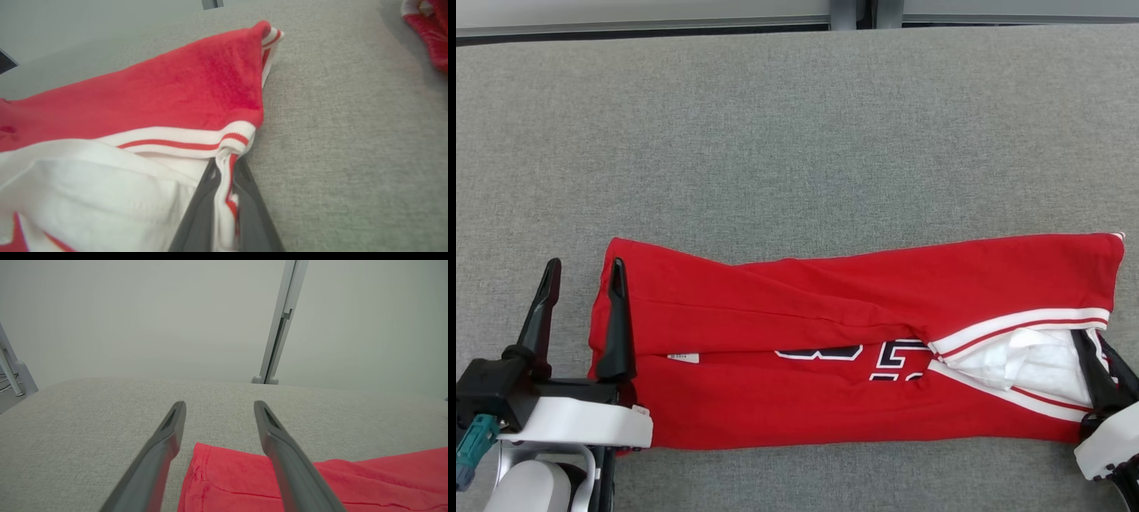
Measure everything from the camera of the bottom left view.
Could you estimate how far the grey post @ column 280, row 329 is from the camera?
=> 65.1 cm
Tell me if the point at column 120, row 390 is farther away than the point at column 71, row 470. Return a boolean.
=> true
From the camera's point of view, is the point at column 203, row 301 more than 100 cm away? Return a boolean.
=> false
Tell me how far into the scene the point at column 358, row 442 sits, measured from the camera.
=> 24.7 cm
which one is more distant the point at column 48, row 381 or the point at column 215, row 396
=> the point at column 48, row 381
